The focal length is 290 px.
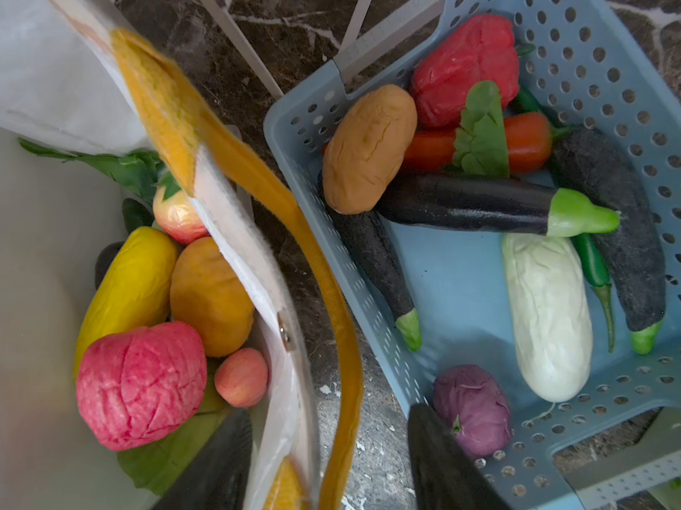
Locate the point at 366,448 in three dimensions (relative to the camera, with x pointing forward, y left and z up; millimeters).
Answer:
(270, -23, -166)

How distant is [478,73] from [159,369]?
0.908 feet

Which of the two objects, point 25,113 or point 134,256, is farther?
point 134,256

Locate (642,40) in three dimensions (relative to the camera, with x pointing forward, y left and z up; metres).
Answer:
(0.247, -0.246, 0.165)

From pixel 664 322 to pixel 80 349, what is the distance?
42.3 centimetres

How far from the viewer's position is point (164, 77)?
3.39 inches

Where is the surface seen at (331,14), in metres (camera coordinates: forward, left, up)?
(0.287, 0.010, 0.222)

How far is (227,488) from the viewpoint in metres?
0.074

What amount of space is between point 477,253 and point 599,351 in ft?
0.378

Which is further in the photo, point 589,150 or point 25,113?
point 589,150

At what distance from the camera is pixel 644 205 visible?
0.197 m

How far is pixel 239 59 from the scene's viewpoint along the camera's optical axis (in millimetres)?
302

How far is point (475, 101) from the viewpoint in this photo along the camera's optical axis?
0.691 ft

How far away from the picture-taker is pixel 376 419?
27.0 centimetres

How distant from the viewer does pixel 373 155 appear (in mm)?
195

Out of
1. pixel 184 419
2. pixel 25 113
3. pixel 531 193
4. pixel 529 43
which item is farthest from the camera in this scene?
pixel 529 43

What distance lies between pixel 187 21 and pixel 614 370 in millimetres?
502

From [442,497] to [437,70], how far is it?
9.38 inches

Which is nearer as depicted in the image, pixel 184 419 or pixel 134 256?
pixel 184 419

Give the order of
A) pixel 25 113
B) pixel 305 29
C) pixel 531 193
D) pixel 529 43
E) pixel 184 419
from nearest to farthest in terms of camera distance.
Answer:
pixel 25 113, pixel 184 419, pixel 531 193, pixel 529 43, pixel 305 29

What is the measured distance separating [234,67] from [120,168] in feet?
0.523

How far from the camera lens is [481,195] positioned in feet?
0.685

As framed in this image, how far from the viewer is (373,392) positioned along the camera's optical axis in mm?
271
